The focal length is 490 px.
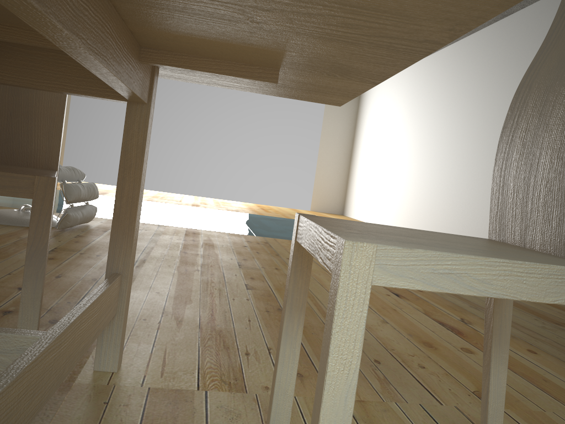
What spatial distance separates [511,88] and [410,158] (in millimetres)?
2164

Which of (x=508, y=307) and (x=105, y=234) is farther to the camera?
(x=105, y=234)

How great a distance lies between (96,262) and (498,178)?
1.89 meters

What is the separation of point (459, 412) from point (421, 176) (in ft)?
17.8

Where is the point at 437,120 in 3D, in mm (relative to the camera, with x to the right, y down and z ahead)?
(1944, -963, 6144)

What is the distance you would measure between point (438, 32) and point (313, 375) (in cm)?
95

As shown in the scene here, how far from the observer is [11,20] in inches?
35.3

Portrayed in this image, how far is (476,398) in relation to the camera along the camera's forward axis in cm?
128

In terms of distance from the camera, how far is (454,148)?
562cm

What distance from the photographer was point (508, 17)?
492 cm

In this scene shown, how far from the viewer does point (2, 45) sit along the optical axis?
1.09m

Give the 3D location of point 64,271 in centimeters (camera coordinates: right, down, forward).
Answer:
(-91, 31, 204)

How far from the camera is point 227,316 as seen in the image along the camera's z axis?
172cm

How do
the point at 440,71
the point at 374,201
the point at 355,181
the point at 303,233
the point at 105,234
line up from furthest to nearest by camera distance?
the point at 355,181 → the point at 374,201 → the point at 440,71 → the point at 105,234 → the point at 303,233

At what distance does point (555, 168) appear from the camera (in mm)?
799

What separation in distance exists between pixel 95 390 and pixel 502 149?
3.21ft

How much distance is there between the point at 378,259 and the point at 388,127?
24.4 feet

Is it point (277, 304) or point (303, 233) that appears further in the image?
point (277, 304)

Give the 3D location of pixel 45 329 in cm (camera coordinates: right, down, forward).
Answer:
(-66, 37, 136)

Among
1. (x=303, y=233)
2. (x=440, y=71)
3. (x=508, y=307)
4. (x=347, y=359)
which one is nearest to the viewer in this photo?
(x=347, y=359)

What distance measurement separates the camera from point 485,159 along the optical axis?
498 cm

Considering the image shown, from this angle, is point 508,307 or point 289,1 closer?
point 289,1

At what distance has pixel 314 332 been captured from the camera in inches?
65.9
